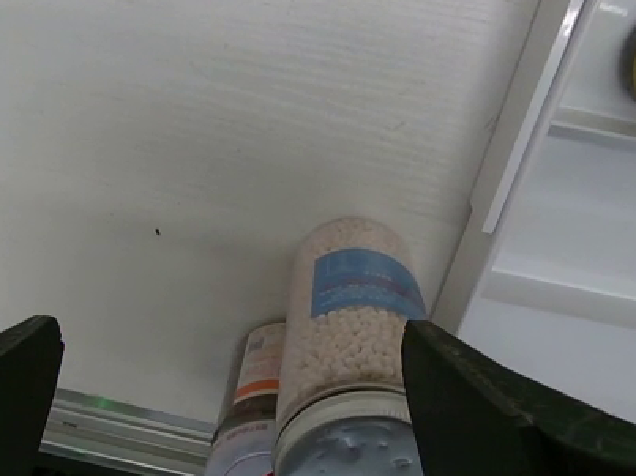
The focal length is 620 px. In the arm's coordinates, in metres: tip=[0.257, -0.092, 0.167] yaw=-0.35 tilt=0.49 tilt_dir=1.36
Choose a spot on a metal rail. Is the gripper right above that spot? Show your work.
Metal rail: pixel (117, 431)
Spot straight below the gripper: (266, 167)
Error right in the picture ≈ -0.092 m
Error up in the picture ≈ -0.172 m
Picture right, in the arm's axes = (cos(yaw), sin(yaw)) = (cos(-0.35), sin(-0.35)) = (0.939, -0.343)
Picture up, in the arm's axes = (-sin(yaw), cos(yaw)) = (0.343, 0.939)
Move = error right * picture right + error up * picture up = -0.092 * (0.939, -0.343) + (-0.172) * (0.343, 0.939) = (-0.145, -0.130) m
Goal = tip + move = (0.257, -0.092) + (-0.145, -0.130) = (0.112, -0.222) m
Length of the move = sqrt((-0.145)^2 + (-0.130)^2) = 0.195 m
Lined up (within 0.02 m)? 0.195 >= 0.02, so no
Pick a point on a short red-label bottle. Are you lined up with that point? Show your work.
Short red-label bottle: pixel (250, 446)
Spot straight below the gripper: (266, 167)
Error right in the picture ≈ -0.001 m
Error up in the picture ≈ -0.092 m
Picture right, in the arm's axes = (cos(yaw), sin(yaw)) = (cos(-0.35), sin(-0.35)) = (0.939, -0.343)
Picture up, in the arm's axes = (-sin(yaw), cos(yaw)) = (0.343, 0.939)
Move = error right * picture right + error up * picture up = -0.001 * (0.939, -0.343) + (-0.092) * (0.343, 0.939) = (-0.032, -0.086) m
Goal = tip + move = (0.257, -0.092) + (-0.032, -0.086) = (0.225, -0.178) m
Length of the move = sqrt((-0.032)^2 + (-0.086)^2) = 0.092 m
Lined up (within 0.02 m)? 0.092 >= 0.02, so no
